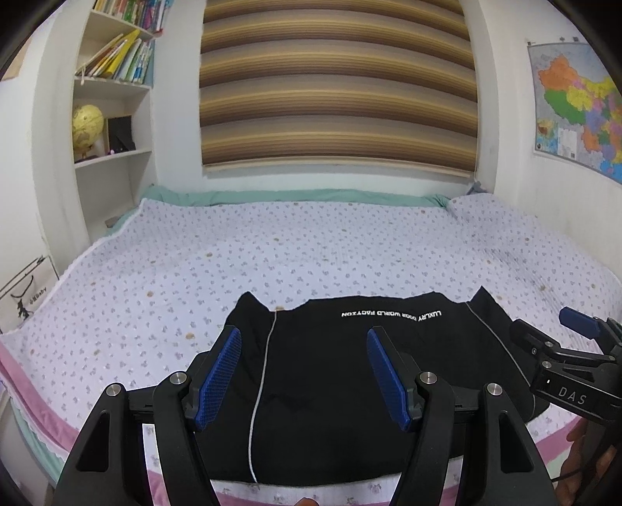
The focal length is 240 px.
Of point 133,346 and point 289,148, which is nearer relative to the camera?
point 133,346

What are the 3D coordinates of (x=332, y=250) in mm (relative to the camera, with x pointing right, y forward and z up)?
(82, 778, 49)

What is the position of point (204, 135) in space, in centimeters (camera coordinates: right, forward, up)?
(-52.9, 102.5, 66.6)

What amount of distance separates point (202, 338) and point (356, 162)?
1.010 m

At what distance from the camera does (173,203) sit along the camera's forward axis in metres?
1.075

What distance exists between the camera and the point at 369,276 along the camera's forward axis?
0.669m

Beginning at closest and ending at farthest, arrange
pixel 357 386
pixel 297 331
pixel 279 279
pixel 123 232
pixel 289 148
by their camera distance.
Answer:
pixel 357 386 < pixel 297 331 < pixel 279 279 < pixel 123 232 < pixel 289 148

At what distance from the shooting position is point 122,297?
536 millimetres

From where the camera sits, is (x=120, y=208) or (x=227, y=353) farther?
(x=120, y=208)

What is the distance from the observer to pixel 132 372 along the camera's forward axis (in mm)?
348

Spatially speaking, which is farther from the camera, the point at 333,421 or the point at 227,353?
the point at 333,421

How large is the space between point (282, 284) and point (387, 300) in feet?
1.007

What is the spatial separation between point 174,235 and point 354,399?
88.0 cm

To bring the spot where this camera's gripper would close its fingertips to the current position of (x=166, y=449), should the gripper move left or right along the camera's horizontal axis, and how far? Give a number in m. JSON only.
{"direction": "left", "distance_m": 0.037}

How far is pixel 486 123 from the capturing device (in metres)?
0.840

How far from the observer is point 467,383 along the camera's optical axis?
0.268 m

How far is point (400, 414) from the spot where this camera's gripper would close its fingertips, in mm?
75

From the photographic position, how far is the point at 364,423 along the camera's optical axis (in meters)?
0.232

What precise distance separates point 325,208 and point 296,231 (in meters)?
0.237

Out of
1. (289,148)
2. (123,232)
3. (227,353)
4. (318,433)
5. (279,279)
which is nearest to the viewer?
(227,353)

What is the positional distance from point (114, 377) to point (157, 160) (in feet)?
3.995

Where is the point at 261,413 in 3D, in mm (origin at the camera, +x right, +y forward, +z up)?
(-55, 246, -178)

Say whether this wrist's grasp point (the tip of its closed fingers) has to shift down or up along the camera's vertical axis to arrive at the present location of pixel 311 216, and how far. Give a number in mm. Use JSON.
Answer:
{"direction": "up", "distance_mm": 239}

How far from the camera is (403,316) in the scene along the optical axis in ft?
1.215

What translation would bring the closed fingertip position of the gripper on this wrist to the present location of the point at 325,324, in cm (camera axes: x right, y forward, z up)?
(2.9, 24.4, -5.9)

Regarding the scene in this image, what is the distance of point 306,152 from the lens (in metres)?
1.064

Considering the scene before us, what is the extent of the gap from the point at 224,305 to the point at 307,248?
1.115ft
